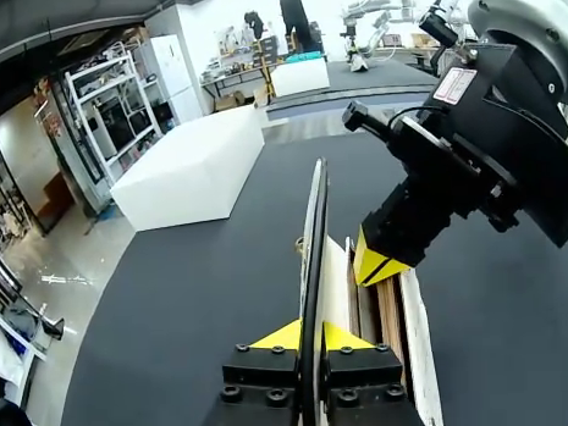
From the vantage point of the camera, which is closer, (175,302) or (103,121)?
(175,302)

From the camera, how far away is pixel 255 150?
767mm

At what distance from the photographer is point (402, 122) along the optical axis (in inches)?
4.45

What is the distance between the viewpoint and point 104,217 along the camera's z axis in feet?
10.100

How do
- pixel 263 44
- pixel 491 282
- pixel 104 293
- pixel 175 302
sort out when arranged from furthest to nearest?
pixel 263 44 → pixel 104 293 → pixel 175 302 → pixel 491 282

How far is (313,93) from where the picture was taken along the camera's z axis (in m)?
1.333

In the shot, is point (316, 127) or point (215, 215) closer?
point (215, 215)

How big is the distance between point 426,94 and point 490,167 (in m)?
1.245

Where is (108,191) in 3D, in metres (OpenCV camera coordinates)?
(-2.471, -0.353, 3.006)

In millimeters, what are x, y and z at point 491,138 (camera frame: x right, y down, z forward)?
(82, -32, 76)

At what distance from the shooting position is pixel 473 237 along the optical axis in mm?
345

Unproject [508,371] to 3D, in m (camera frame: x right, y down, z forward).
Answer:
(0.263, 0.185, 0.172)

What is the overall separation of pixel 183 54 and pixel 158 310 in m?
5.591

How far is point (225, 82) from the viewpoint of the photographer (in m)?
4.863

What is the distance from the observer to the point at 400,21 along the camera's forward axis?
1.547 meters

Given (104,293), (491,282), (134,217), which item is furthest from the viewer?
(134,217)

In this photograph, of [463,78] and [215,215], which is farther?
[215,215]

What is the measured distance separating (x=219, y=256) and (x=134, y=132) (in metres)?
3.620

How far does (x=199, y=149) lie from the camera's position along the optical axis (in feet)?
1.777

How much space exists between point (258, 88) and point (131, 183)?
4920 millimetres

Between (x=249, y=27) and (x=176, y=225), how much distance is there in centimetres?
513.7

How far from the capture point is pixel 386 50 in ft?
12.768

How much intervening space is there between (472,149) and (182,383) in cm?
40.4
